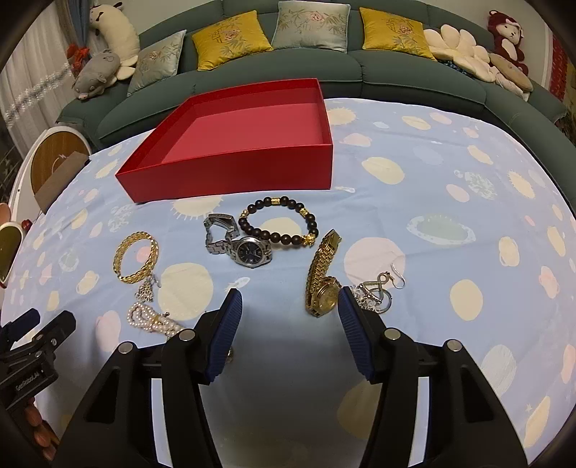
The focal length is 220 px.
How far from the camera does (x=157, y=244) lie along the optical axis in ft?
0.616

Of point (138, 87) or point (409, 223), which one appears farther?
point (138, 87)

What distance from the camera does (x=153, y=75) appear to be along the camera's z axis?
89.0cm

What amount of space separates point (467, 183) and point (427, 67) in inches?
36.12

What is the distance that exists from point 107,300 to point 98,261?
2.42 inches

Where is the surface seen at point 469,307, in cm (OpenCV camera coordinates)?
(13.8, 5.6, 11.9)

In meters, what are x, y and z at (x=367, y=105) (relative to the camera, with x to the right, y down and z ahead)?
(0.138, -0.223, 0.323)

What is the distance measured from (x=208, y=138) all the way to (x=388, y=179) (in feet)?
0.854

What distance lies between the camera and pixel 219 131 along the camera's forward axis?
31.2 cm

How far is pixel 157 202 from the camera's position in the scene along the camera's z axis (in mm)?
225

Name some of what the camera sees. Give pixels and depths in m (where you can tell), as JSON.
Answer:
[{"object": "pearl bracelet", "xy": [151, 320]}, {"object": "gold watch", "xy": [322, 277], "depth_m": 0.145}, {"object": "gold bangle", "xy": [136, 257]}, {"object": "silver watch", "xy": [238, 245], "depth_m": 0.159}, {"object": "empty red box", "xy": [252, 169], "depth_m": 0.188}, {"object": "green sofa", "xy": [396, 76], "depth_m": 0.649}]

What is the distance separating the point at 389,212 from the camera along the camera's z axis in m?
0.180

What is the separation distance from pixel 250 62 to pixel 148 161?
83.7 cm

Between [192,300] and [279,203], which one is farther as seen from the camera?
[279,203]

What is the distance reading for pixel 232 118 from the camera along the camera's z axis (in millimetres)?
337

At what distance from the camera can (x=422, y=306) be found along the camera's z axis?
12.9cm

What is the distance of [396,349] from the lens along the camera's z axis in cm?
6.5
